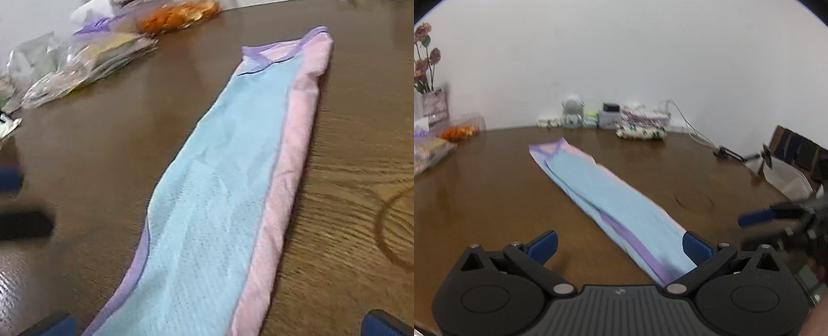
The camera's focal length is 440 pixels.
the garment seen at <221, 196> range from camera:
30.1 cm
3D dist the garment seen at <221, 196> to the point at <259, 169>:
3.4 cm
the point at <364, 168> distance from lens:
29.2 cm
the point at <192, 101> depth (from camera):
52.0 cm
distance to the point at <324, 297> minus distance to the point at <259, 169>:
-10.1 cm
